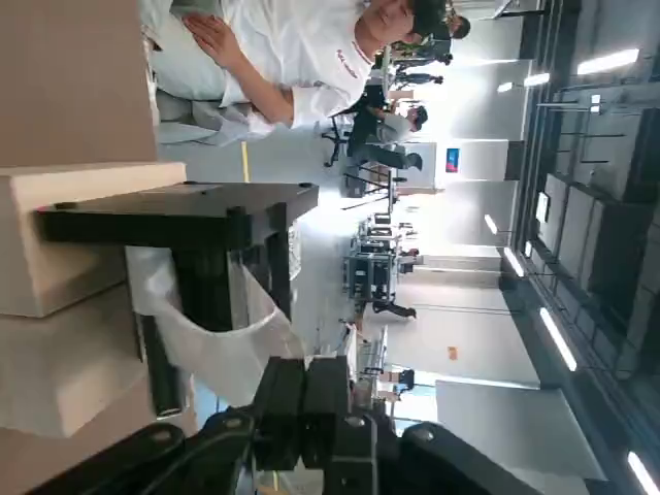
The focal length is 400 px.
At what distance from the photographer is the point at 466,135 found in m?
6.151

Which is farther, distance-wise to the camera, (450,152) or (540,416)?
(450,152)

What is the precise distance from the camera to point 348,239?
239.22 inches

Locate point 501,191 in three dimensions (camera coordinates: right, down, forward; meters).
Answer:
(2.625, -0.942, 6.195)

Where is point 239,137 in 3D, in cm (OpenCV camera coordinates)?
(-28.8, -35.2, 122.7)

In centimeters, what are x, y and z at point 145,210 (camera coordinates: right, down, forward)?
(-12.2, -2.7, 26.0)

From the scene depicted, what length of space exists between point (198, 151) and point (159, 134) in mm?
875

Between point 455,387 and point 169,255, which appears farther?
point 455,387

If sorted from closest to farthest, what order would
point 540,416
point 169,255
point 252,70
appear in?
point 169,255 → point 252,70 → point 540,416

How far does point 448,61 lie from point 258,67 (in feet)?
16.711

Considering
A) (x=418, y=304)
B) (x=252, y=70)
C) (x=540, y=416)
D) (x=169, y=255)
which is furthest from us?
(x=418, y=304)

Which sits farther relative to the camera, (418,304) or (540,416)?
(418,304)

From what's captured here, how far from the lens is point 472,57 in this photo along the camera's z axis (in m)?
5.881

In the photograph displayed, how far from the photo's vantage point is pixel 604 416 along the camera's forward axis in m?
4.249

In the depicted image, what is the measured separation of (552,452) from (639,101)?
4059mm

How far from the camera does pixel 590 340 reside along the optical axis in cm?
475.6

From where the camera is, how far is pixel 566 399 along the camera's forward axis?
16.597 feet

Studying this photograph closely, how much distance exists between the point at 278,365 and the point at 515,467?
5.343 metres

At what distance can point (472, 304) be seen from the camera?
255.04 inches

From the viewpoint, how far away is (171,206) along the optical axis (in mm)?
275

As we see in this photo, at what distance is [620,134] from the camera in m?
4.741

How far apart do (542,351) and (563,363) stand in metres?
0.512

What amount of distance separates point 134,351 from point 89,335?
59 mm
